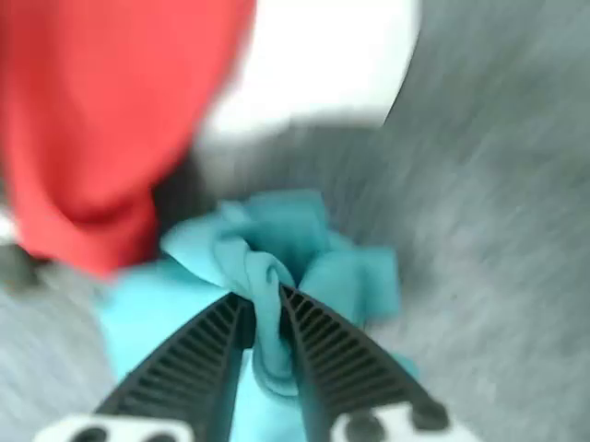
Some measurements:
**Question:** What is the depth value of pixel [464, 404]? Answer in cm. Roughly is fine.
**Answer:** 24cm or so.

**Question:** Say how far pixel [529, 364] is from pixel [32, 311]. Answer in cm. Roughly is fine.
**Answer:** The distance is about 31cm.

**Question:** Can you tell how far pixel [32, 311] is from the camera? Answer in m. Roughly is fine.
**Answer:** It's about 0.28m away.

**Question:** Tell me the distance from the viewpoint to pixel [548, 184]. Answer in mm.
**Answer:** About 211mm.

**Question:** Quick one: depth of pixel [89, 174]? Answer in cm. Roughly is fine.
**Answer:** I'd estimate 19cm.

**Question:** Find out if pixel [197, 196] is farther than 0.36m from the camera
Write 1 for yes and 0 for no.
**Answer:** 0

